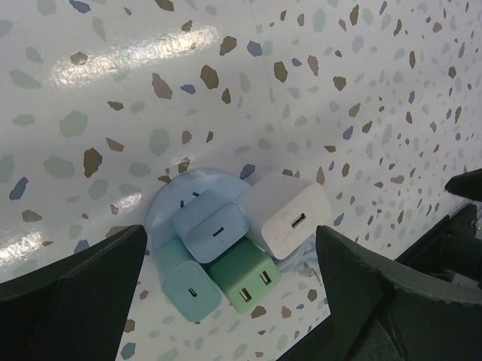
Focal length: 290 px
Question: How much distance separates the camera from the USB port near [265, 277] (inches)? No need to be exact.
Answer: 8 in

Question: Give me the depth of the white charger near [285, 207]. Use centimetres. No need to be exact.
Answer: 19 cm

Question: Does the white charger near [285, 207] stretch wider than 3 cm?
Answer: yes

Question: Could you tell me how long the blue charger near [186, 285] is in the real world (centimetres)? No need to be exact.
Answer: 6 cm

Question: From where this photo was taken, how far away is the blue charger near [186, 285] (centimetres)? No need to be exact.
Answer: 18 cm

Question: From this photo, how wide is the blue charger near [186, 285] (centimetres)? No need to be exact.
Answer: 3 cm

